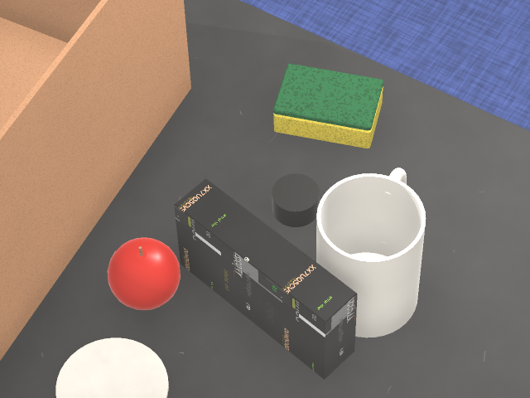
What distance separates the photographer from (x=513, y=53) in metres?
2.737

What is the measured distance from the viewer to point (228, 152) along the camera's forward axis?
1.444 metres

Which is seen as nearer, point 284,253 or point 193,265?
point 284,253

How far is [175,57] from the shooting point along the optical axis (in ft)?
4.683

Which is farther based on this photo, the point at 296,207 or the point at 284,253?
the point at 296,207

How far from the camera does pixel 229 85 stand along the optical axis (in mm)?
1490

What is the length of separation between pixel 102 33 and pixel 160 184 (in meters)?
0.198

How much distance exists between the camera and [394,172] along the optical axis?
1.307m

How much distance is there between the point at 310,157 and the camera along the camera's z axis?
1438 millimetres

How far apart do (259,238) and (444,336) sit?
17.8 cm

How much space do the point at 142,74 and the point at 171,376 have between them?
260 millimetres

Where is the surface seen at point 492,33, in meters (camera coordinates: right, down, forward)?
(0.390, -0.283, 2.765)

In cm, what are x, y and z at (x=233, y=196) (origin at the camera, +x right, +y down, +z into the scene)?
(-2.8, -0.2, 141.4)

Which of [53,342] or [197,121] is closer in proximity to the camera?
[53,342]

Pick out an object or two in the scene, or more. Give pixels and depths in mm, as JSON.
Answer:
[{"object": "box", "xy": [267, 278], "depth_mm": 1260}, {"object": "sponge", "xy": [328, 105], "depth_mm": 1431}]

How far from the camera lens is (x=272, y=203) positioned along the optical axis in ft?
4.621

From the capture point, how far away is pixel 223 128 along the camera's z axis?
1.460m

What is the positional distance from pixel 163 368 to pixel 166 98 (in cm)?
26.5
